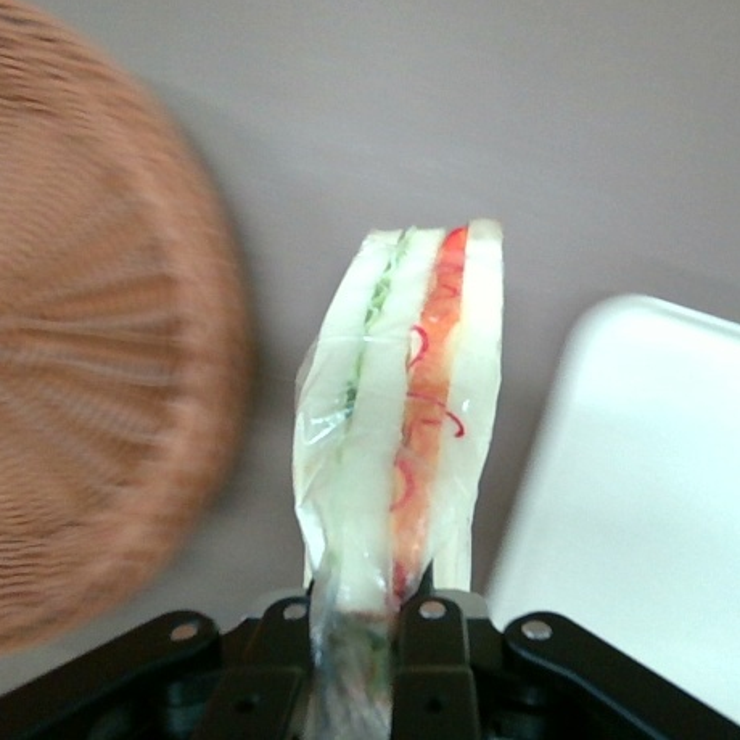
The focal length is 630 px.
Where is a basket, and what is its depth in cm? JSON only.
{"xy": [57, 338], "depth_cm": 30.1}
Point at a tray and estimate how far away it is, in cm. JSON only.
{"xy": [731, 517], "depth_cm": 32.9}
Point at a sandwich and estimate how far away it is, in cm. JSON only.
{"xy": [401, 402], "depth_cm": 14.7}
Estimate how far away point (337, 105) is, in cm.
30.3
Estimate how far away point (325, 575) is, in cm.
12.9
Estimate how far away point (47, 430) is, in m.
0.307
